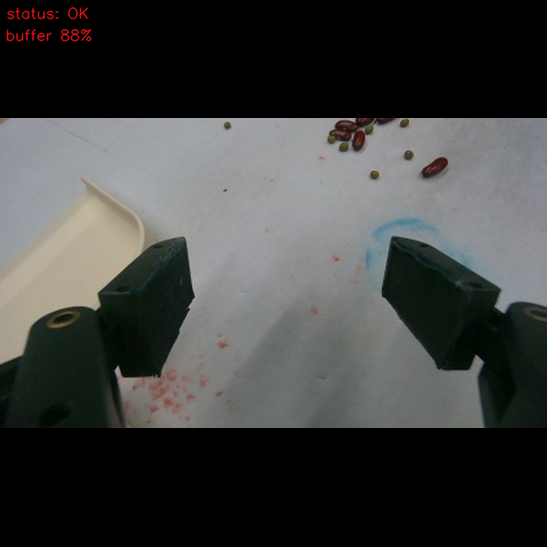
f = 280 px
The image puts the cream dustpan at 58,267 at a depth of 172 mm.
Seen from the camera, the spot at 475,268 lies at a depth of 125 mm.
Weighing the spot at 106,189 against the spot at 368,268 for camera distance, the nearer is the spot at 368,268.
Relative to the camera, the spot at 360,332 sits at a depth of 122 mm.
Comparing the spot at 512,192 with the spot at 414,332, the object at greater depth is the spot at 512,192.
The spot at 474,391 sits 105 mm from the camera.
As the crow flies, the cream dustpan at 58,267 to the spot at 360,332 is 181 mm.
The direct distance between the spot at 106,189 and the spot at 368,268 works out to 187 mm.
